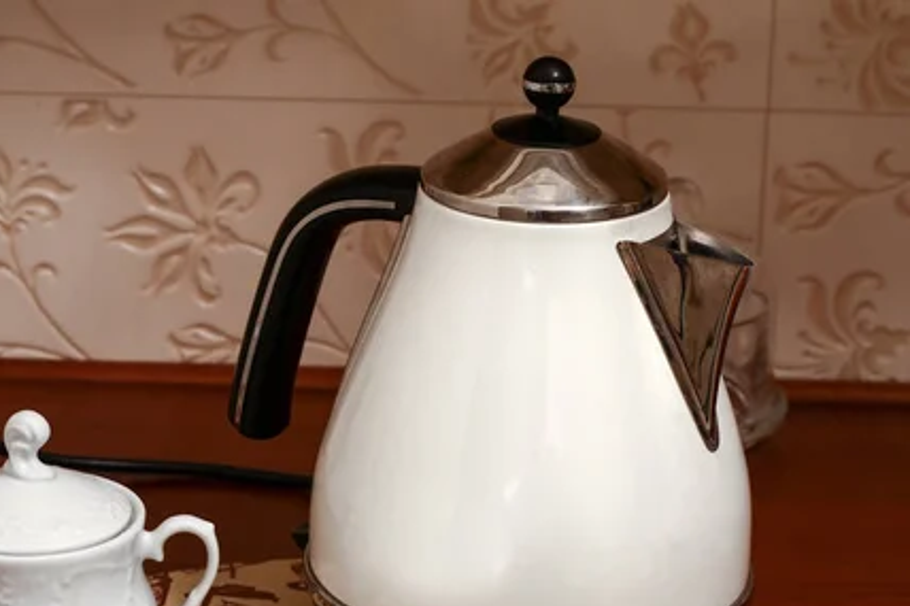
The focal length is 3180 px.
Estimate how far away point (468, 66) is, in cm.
144.0
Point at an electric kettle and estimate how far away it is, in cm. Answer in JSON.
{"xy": [517, 460], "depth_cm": 110.1}
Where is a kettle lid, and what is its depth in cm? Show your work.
Position in the image: (545, 164)
Edges: (428, 160), (660, 166)
Apparent size = √((660 - 428)² + (166 - 160)²) = 232 px
True size ≈ 8.1 cm
Distance = focal length · true size / apparent size = 3180 · 8.1 / 232 = 111.0 cm
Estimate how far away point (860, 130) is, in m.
1.446
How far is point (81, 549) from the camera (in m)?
1.116
